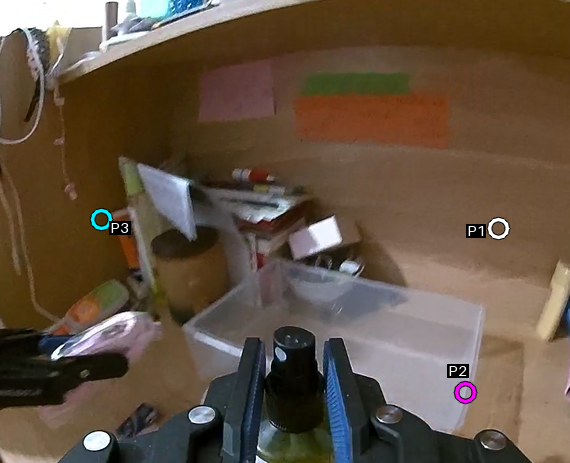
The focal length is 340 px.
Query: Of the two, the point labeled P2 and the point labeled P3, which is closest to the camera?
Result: The point labeled P2
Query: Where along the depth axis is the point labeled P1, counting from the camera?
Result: 37.2 centimetres
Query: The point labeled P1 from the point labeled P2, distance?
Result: 24.6 centimetres
